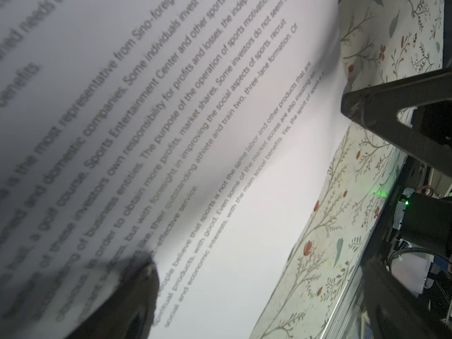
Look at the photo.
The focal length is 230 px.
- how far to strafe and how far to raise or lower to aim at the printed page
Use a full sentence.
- The lateral and vertical move bringing the gripper in line with the printed page is 4.1 cm left and 7.0 cm up.
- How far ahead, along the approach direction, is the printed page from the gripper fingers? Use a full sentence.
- Counting only the direction the gripper points, the printed page is ahead of the jaw tips by 1.8 cm.
